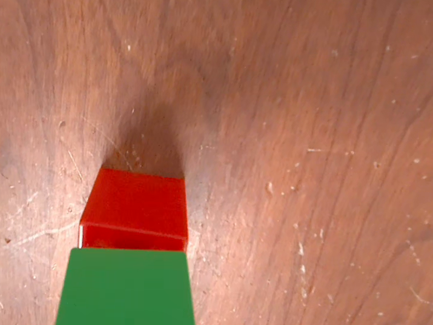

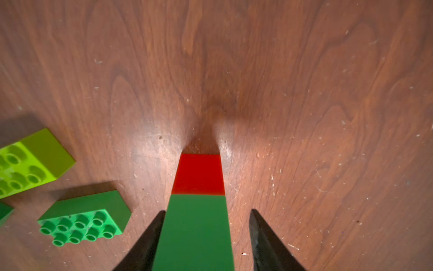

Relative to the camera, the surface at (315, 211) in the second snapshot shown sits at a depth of 0.154m.
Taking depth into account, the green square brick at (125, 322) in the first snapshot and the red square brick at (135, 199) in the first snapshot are 0.046m apart.
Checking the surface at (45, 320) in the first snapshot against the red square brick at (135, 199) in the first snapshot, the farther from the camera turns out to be the surface at (45, 320) in the first snapshot.
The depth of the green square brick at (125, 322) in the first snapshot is 0.091m.
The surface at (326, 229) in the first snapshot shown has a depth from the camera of 0.165m.
